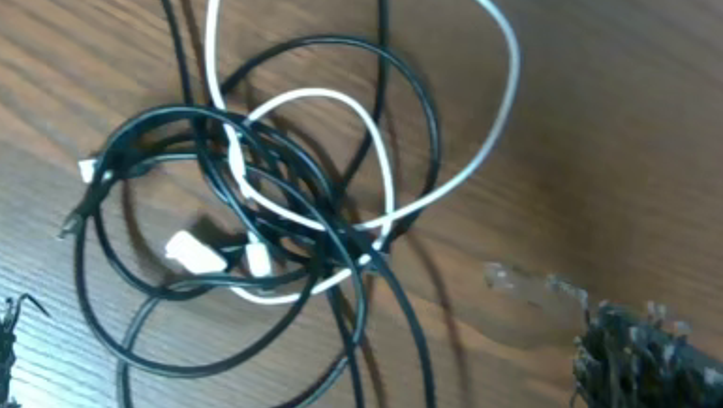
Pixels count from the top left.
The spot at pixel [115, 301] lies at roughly 29 cm from the camera.
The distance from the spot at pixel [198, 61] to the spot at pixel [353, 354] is 17 cm.
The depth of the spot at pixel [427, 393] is 32 cm.
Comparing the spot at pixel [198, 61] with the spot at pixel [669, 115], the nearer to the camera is the spot at pixel [198, 61].
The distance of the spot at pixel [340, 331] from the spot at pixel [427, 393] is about 6 cm.
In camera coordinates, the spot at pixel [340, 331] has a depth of 31 cm.
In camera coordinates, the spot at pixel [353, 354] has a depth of 31 cm.
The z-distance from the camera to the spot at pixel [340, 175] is 32 cm.
